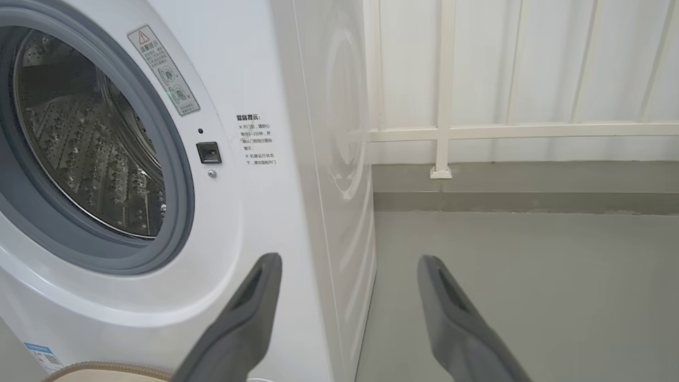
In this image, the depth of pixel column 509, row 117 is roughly 106.2 centimeters.
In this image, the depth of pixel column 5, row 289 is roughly 51.0 centimeters.
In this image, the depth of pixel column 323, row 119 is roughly 38.5 centimeters.
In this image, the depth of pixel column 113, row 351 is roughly 52.5 centimeters.
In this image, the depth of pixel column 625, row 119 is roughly 102.8 centimeters.
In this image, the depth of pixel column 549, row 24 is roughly 96.4 centimeters.
